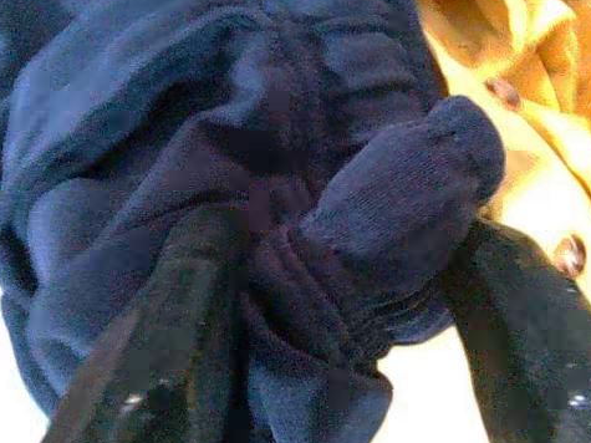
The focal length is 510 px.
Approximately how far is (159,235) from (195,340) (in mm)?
41

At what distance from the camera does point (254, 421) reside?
0.288ft

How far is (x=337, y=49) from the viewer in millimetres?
117

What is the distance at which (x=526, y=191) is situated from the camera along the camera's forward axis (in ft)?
0.42

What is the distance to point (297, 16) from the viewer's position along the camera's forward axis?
12.2 cm

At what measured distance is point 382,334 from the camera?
3.62 inches

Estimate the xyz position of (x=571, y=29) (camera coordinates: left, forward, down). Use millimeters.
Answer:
(-80, 141, -56)

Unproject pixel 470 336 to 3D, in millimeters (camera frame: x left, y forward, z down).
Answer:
(-28, 81, 19)

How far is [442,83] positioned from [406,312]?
0.06 metres

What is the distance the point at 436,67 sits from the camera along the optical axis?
4.86 inches

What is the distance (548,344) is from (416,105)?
0.223ft

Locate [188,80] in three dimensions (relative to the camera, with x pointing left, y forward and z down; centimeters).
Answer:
(2.7, 12.5, -3.5)

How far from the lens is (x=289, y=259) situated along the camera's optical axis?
8.5 cm

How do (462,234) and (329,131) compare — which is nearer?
(462,234)

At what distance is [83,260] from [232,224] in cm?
3.1

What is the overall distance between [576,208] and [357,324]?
8.0 centimetres

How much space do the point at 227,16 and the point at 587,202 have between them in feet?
0.35

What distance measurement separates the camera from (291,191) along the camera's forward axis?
108 mm

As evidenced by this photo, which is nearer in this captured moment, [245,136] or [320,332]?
[320,332]

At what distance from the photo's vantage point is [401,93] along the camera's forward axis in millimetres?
115

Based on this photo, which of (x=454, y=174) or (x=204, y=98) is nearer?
(x=454, y=174)
